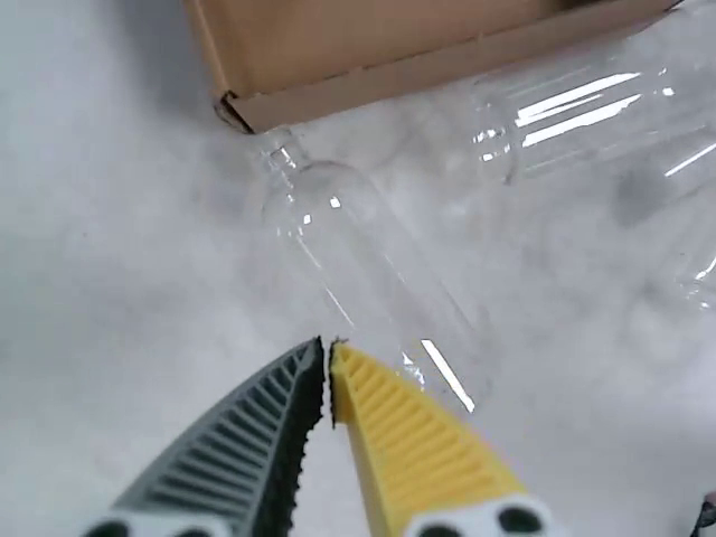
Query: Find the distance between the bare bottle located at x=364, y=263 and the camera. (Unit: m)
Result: 0.198 m
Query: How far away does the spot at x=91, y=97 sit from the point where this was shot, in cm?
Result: 18.9 cm
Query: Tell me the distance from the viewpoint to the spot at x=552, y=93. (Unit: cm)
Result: 19.6 cm
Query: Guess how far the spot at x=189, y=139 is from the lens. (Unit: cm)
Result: 19.1 cm
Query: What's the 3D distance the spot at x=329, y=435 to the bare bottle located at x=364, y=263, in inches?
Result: 2.7 in
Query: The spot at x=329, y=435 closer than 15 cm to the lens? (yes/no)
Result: no
